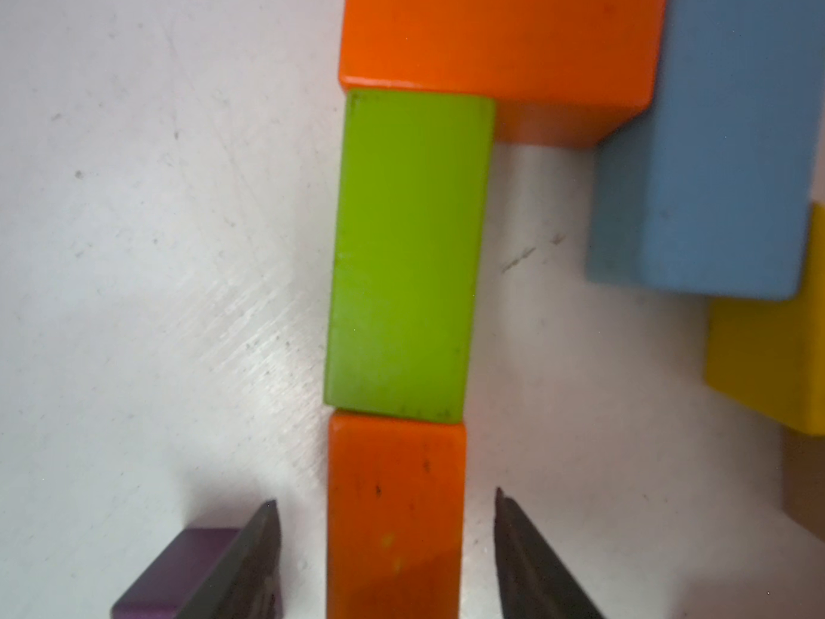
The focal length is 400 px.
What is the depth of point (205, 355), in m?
0.119
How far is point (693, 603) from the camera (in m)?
0.112
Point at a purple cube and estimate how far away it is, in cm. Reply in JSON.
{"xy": [171, 581], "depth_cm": 10.2}
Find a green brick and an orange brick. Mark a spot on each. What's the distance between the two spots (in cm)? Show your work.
Green brick: at (407, 253), depth ≈ 8.3 cm
Orange brick: at (396, 524), depth ≈ 8.6 cm
Difference in the image plane ≈ 5.4 cm
Depth difference = 8.6 − 8.3 = 0.3 cm
Distance = √(difference in the image plane² + depth difference²) = √(5.4² + 0.3²) = 5.4 cm
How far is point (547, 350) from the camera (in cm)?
11.1
